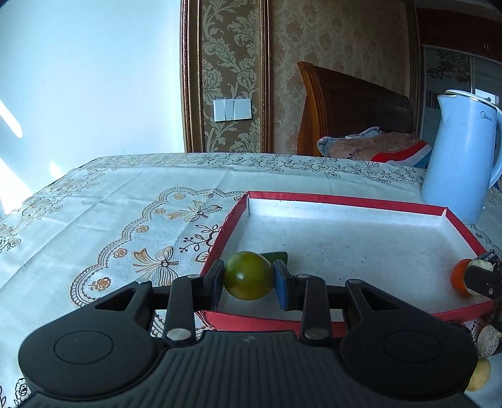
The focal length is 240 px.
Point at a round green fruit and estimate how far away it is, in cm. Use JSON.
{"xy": [248, 275], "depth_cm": 13.2}
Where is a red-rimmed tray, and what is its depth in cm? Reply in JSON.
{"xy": [345, 199], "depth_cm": 29.6}
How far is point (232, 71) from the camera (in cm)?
83.3
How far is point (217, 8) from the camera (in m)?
0.669
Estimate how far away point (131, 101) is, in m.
0.718
